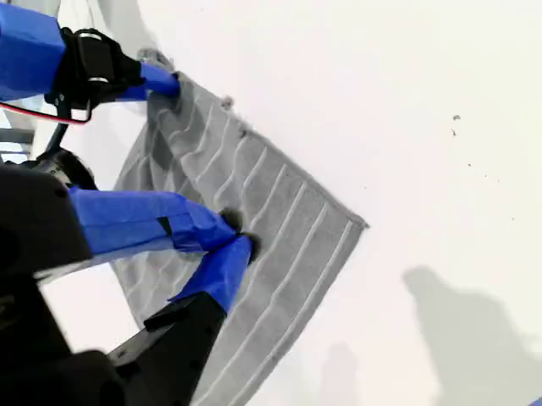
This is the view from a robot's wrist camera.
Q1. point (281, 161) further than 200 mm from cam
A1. yep

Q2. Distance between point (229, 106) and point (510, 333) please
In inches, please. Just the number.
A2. 10.5

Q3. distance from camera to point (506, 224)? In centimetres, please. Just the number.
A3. 20.0

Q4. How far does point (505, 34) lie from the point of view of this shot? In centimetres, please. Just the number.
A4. 19.9

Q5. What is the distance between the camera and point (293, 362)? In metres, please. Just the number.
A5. 0.299

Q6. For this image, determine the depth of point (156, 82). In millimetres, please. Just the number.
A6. 373

